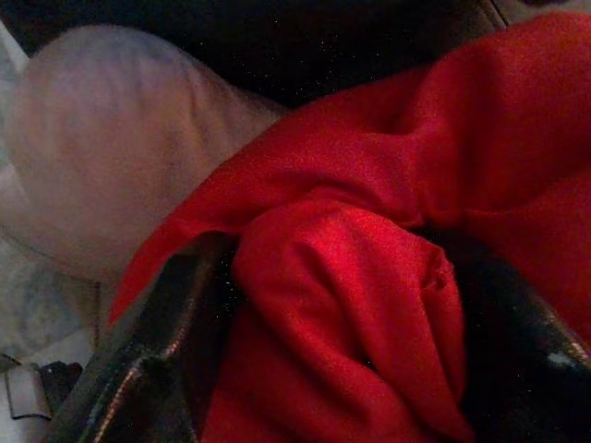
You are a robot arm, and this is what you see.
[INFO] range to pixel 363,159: 9.3 cm.
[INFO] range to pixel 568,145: 8.4 cm.
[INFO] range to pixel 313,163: 9.5 cm.
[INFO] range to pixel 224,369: 8.1 cm.
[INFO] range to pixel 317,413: 6.6 cm.
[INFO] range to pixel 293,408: 6.8 cm.
